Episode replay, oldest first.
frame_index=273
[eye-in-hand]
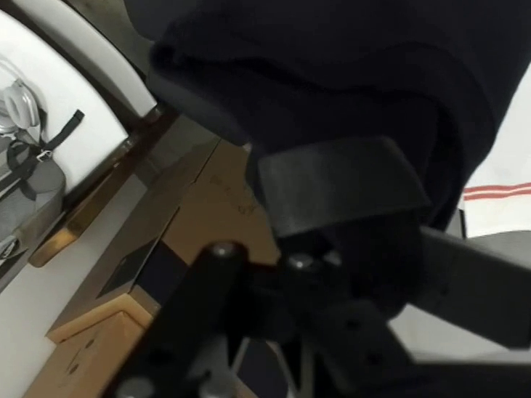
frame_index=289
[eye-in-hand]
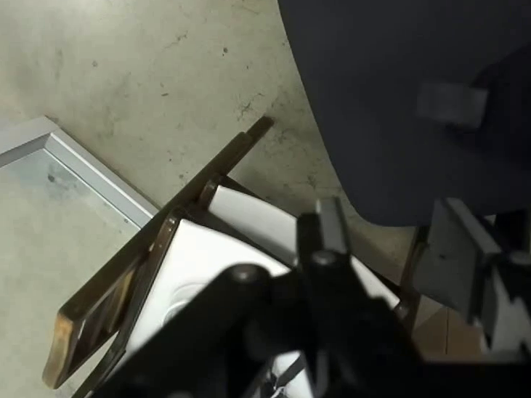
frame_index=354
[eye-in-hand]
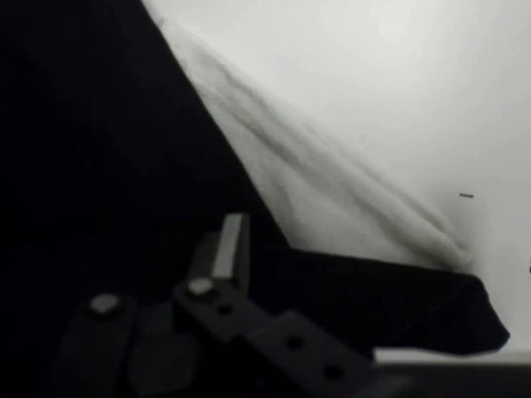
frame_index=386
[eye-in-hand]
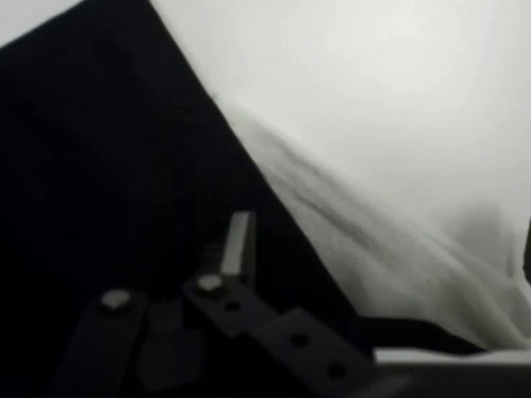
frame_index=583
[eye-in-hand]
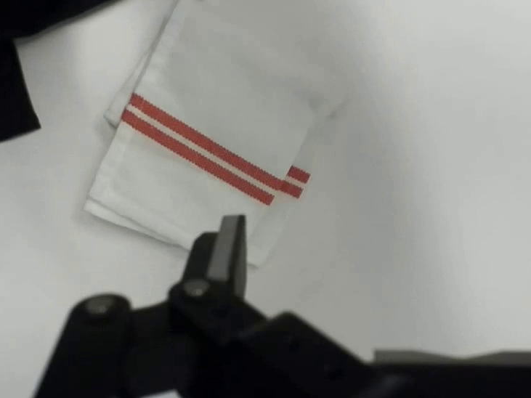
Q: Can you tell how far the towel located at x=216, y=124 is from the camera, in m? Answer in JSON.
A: {"answer_m": 0.45}
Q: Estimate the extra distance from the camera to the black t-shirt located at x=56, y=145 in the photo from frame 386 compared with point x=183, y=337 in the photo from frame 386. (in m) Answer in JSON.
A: {"answer_m": 0.09}
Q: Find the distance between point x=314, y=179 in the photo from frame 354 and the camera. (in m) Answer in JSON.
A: {"answer_m": 0.20}
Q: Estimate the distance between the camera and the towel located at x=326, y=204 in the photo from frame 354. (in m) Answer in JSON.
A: {"answer_m": 0.20}
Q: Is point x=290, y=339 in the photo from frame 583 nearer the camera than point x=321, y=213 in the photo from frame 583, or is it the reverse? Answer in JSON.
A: {"answer": "point x=290, y=339 in the photo from frame 583"}
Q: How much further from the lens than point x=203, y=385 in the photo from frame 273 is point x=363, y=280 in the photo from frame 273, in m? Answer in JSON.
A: {"answer_m": 0.03}
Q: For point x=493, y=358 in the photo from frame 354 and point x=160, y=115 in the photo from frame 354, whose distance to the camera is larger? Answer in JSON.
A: {"answer": "point x=160, y=115 in the photo from frame 354"}
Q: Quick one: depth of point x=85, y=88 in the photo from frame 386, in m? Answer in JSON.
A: {"answer_m": 0.20}
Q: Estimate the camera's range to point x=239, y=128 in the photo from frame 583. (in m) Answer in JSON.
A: {"answer_m": 0.45}
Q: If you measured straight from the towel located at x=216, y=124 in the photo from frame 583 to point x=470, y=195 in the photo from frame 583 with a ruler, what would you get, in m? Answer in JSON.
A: {"answer_m": 0.24}
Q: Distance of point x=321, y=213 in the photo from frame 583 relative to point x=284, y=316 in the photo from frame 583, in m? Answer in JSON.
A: {"answer_m": 0.38}
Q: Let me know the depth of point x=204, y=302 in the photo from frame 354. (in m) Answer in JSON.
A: {"answer_m": 0.11}
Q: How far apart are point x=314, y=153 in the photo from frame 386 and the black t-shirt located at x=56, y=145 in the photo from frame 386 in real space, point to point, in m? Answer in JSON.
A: {"answer_m": 0.10}
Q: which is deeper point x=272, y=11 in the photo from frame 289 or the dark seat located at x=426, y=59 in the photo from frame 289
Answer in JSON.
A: {"answer": "point x=272, y=11 in the photo from frame 289"}
